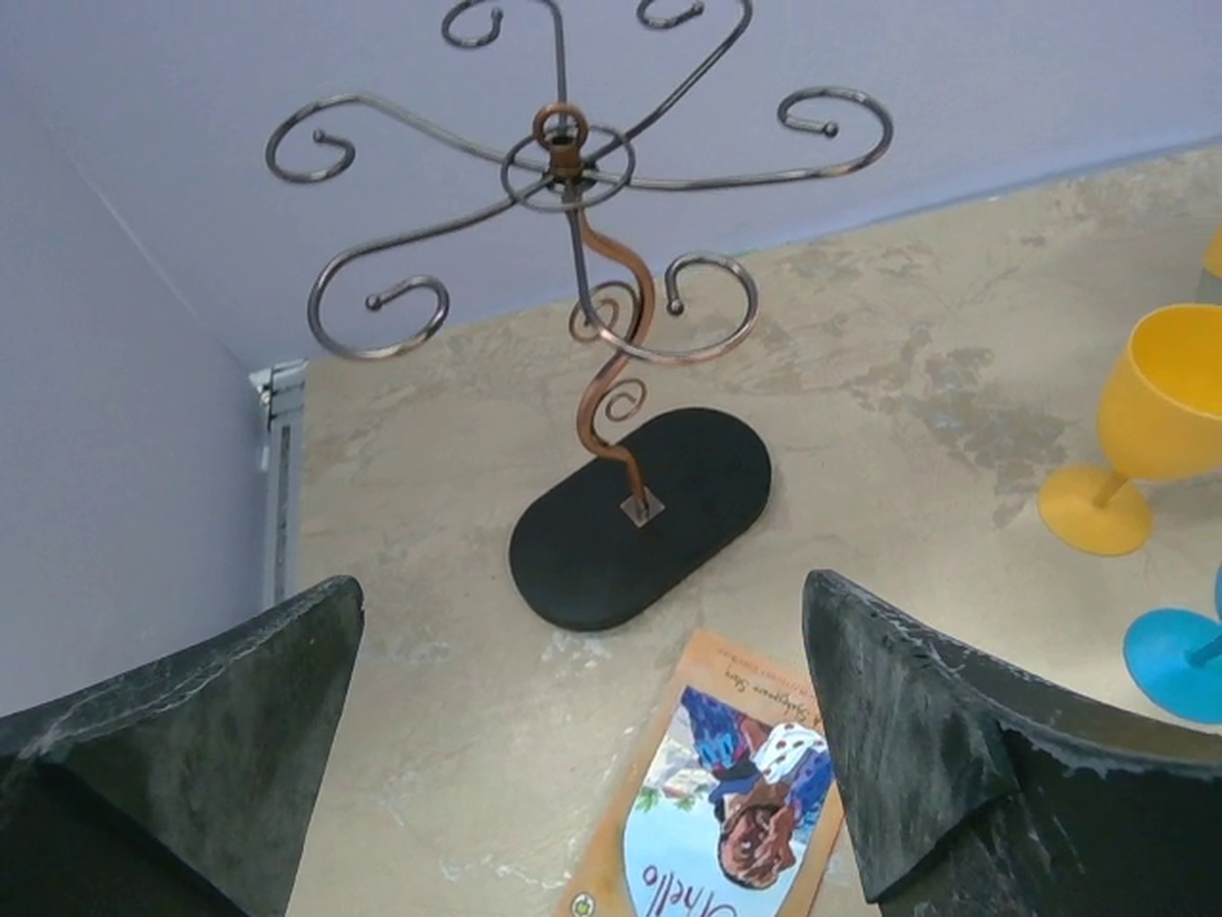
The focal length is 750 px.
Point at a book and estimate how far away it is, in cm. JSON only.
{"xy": [718, 826], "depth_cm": 44.7}
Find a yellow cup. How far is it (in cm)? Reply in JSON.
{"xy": [1159, 405], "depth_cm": 39.6}
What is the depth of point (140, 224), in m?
0.588
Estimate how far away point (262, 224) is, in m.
0.613
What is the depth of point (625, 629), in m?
0.531
